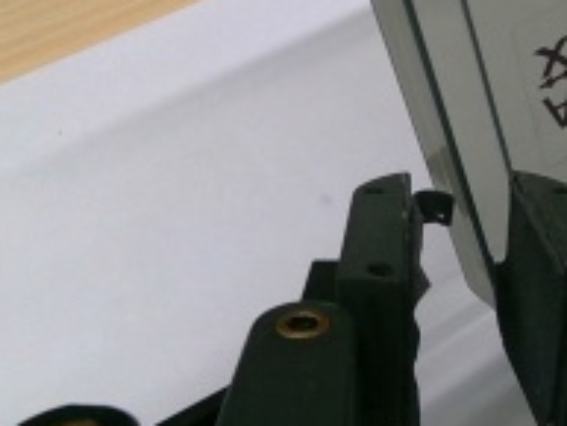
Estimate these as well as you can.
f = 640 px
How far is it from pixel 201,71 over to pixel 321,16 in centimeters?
4.5
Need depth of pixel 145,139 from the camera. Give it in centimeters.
20.5
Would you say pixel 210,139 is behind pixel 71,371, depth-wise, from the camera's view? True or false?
true
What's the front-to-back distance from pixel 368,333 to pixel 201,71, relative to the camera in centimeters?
14.6
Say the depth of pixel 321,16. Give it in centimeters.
22.4
